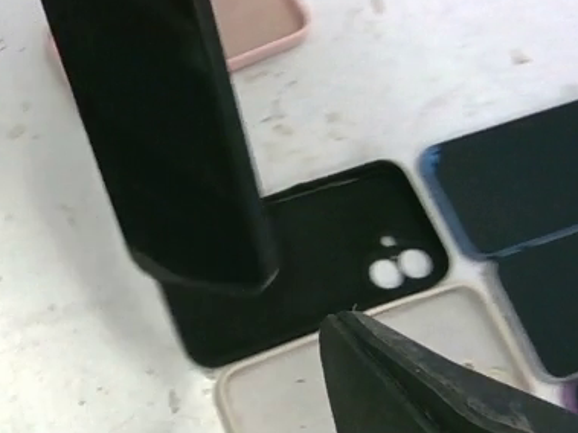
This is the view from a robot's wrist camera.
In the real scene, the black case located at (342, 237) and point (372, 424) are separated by 25.5 cm, point to point.
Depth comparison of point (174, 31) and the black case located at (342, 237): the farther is the black case located at (342, 237).
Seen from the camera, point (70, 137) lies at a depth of 36.5 cm.
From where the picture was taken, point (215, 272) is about 22.7 cm away.
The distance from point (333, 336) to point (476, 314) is 24.5 cm.
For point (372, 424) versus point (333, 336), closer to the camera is point (372, 424).
